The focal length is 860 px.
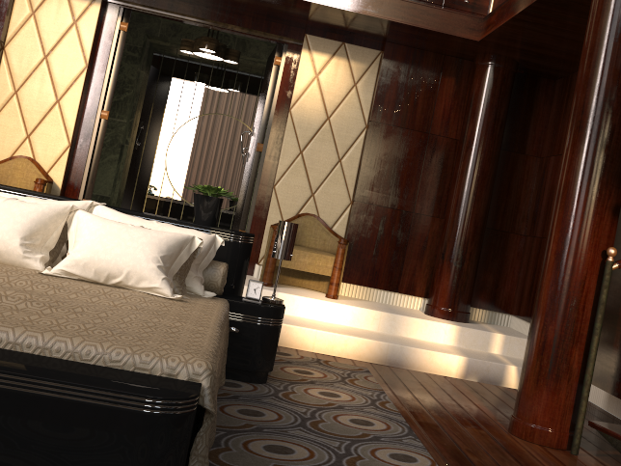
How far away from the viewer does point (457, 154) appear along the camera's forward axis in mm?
6152

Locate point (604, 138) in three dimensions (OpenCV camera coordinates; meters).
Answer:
(1.35, -0.43, 3.83)

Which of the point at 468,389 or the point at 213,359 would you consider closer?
the point at 213,359

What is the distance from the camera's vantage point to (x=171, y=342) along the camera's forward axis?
8.13 ft

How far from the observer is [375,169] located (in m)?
6.35

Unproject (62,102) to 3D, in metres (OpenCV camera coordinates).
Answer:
(-1.80, -0.95, 6.27)

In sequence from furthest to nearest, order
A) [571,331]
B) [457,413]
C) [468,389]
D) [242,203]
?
1. [242,203]
2. [468,389]
3. [457,413]
4. [571,331]

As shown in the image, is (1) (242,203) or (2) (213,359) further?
(1) (242,203)

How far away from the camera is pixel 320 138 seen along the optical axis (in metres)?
6.41

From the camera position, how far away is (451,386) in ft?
16.4

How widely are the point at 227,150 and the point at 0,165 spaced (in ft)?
8.46

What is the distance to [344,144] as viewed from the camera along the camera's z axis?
21.1ft

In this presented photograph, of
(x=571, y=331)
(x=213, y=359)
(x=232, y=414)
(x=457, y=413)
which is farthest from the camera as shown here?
(x=457, y=413)

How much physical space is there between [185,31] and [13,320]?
593cm

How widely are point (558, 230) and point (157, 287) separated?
6.03ft

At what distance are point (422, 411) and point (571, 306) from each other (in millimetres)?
870

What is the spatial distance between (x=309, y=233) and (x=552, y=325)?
2.69 metres

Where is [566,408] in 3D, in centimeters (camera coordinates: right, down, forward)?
(116, 79, 386)

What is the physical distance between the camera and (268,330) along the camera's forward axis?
3.96m

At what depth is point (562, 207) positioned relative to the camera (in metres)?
3.92

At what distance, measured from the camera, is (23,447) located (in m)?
2.01

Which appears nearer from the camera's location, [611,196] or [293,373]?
[611,196]

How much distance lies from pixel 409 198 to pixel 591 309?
264cm
